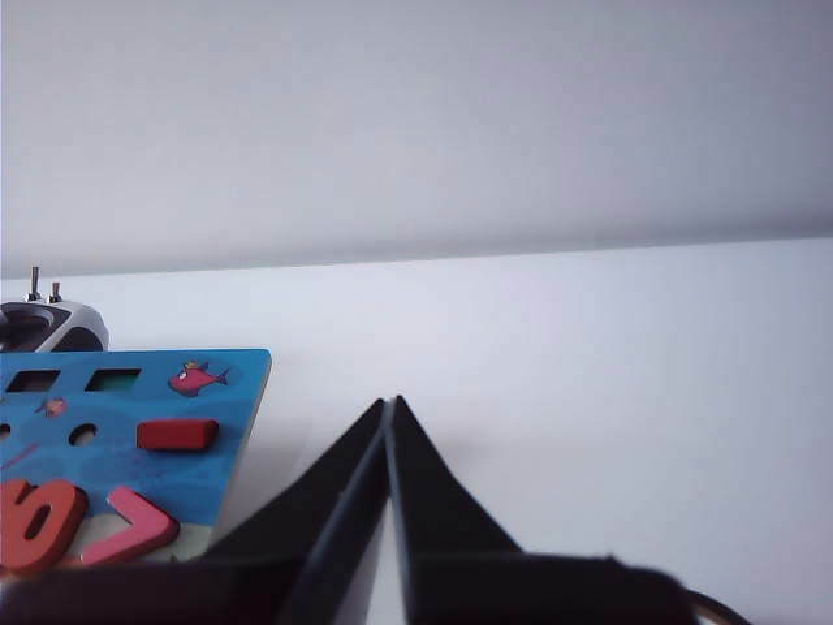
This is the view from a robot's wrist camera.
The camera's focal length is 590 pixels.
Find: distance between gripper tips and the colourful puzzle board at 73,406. Approx. 23 centimetres.
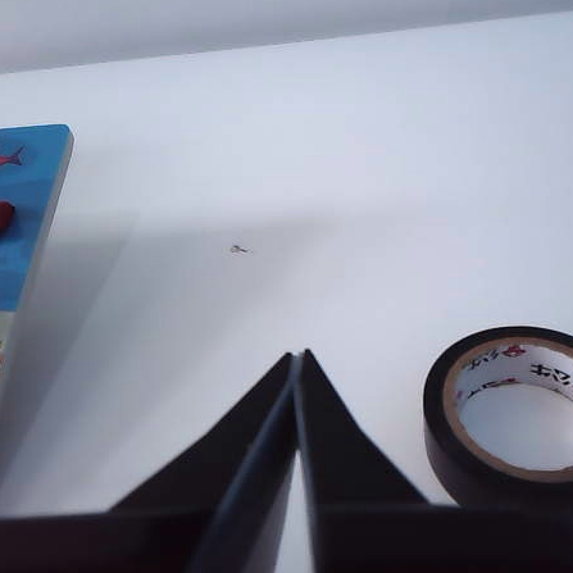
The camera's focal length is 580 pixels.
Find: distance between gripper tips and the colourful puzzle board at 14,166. Approx. 18 centimetres.
